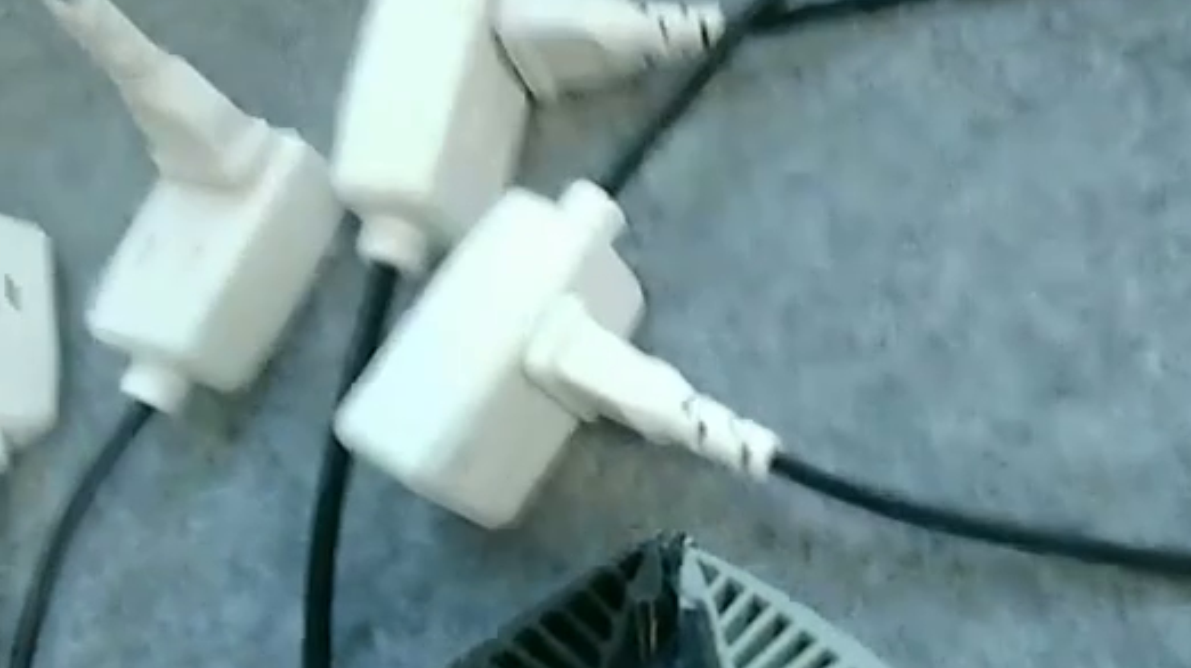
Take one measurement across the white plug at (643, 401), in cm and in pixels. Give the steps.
Physical span ≈ 4.4 cm
Edge pixels: (541, 328), (744, 473)
Span in pixels = sqrt((744 - 541)^2 + (473 - 328)^2) = 249 px
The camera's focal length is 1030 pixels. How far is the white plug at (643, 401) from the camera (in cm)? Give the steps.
Depth = focal length * physical span / span in pixels = 1030 * 4.4 / 249 = 18.2 cm
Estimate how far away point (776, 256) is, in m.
0.20
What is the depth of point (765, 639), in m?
0.11
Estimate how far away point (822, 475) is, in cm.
17.4
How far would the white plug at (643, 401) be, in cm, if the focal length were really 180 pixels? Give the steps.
Depth = focal length * physical span / span in pixels = 180 * 4.4 / 249 = 3.2 cm
